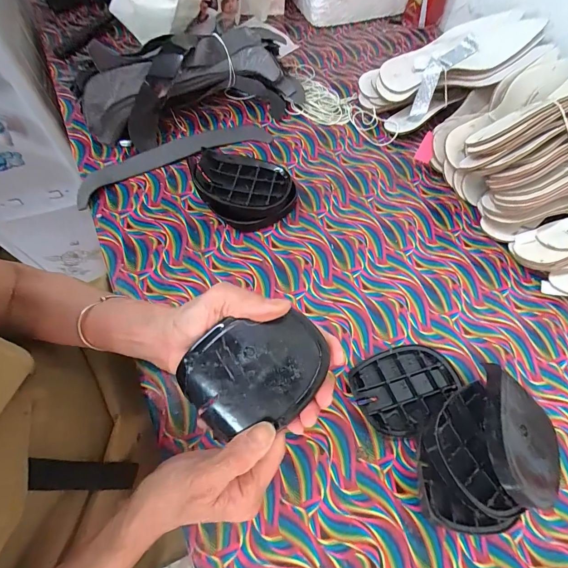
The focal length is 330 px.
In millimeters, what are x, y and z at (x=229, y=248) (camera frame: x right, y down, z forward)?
(-70, -46, 439)

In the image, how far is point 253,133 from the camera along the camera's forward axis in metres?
0.542

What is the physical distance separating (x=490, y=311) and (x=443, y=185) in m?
0.210

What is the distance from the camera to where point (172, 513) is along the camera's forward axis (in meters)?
0.240

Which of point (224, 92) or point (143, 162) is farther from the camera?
point (224, 92)

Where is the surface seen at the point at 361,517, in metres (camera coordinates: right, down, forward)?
(0.072, 0.216, 0.307)

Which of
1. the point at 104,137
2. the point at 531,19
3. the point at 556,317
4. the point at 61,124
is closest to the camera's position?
the point at 556,317

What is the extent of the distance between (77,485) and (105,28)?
82.6cm

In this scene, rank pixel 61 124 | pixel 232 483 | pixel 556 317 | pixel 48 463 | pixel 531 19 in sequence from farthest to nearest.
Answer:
pixel 61 124
pixel 531 19
pixel 556 317
pixel 48 463
pixel 232 483

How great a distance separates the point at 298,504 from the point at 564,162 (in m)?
0.506

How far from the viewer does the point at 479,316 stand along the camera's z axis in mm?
403

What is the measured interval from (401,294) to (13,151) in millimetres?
820

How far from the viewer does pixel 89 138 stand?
524mm

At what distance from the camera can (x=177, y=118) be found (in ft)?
1.786

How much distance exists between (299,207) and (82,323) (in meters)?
0.294

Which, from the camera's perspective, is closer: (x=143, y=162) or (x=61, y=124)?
(x=143, y=162)

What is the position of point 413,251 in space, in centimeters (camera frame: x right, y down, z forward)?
(17.5, -4.4, 44.5)

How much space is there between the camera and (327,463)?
12.80 inches

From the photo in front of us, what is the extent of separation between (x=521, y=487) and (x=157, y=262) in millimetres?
441

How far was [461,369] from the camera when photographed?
36.7cm

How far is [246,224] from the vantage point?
0.442m

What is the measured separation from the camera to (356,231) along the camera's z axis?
457mm

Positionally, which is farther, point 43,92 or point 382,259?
point 43,92
